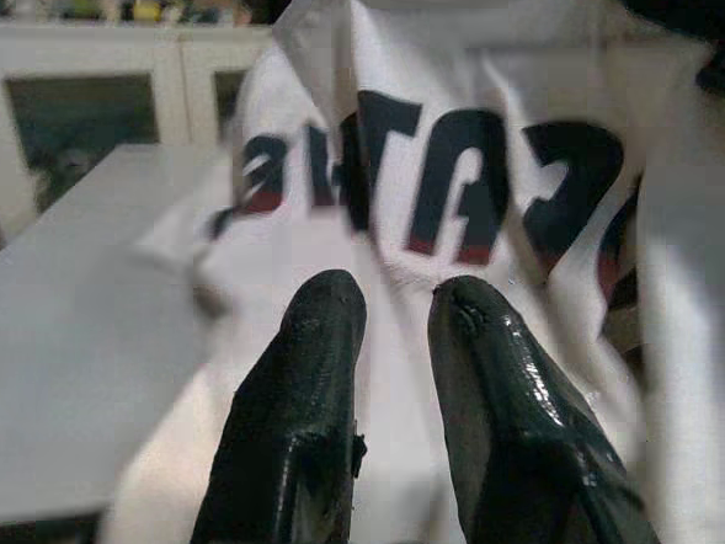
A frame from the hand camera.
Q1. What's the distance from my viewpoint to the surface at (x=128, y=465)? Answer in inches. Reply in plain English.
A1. The depth of the surface at (x=128, y=465) is 8.6 in.

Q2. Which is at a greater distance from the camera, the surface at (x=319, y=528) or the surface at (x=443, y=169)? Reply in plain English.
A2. Between the surface at (x=319, y=528) and the surface at (x=443, y=169), the more distant from the lens is the surface at (x=443, y=169).

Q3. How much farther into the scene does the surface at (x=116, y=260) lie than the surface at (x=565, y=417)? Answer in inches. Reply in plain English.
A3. From the viewpoint, the surface at (x=116, y=260) is farther than the surface at (x=565, y=417) by approximately 13.7 in.

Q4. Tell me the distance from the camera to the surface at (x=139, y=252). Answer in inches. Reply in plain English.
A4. The z-distance from the camera to the surface at (x=139, y=252) is 16.6 in.

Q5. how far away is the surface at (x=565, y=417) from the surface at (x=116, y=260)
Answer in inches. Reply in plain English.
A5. The actual distance between the surface at (x=116, y=260) and the surface at (x=565, y=417) is close to 16.5 in.

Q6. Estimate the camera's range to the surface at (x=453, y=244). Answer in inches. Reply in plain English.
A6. The depth at the surface at (x=453, y=244) is 11.7 in.

